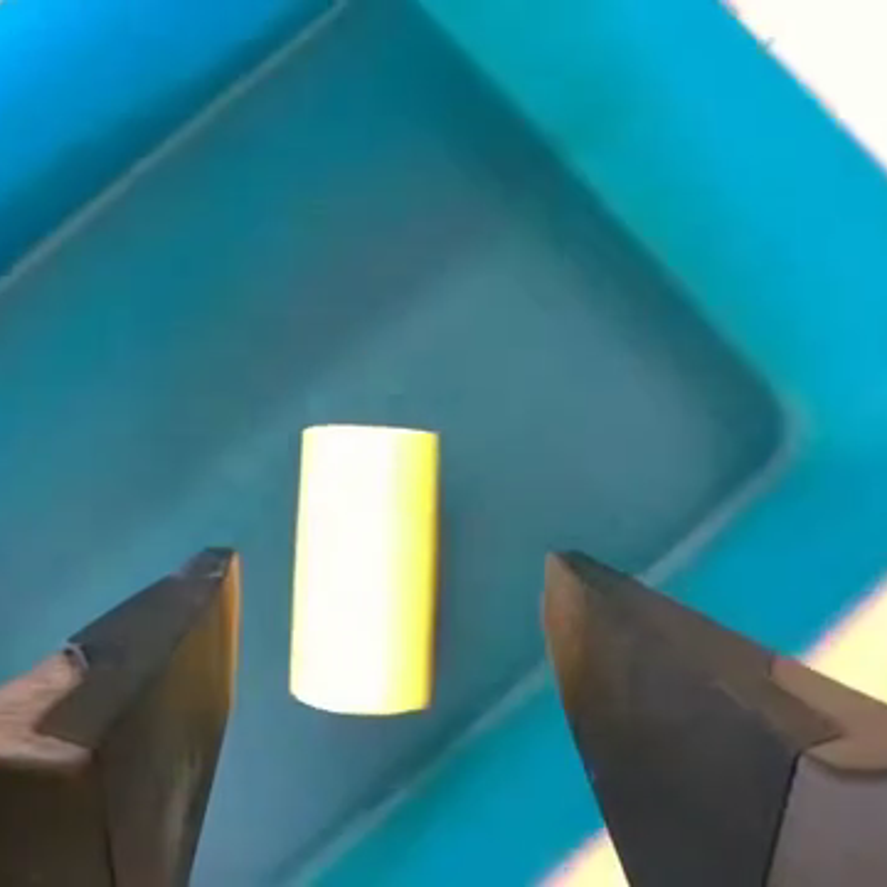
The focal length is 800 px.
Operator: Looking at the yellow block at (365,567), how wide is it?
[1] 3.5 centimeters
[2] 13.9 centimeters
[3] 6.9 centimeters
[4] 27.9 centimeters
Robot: 1
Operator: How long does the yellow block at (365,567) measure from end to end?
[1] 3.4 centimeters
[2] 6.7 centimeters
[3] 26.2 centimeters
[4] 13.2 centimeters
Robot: 2
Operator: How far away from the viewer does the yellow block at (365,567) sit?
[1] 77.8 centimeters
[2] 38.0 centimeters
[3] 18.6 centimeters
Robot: 3
